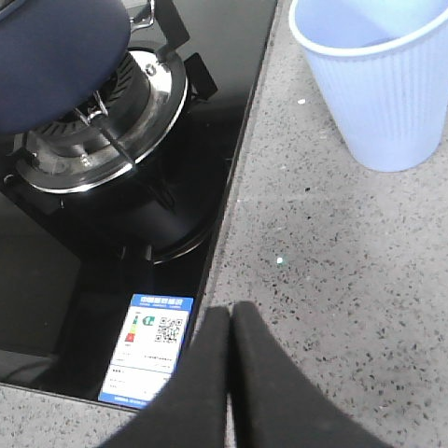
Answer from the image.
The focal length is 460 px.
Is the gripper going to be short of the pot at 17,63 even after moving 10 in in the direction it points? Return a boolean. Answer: False
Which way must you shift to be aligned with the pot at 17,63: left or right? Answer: Left.
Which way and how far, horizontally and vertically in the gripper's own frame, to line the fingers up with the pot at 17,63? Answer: 5.3 in left, 2.3 in up.
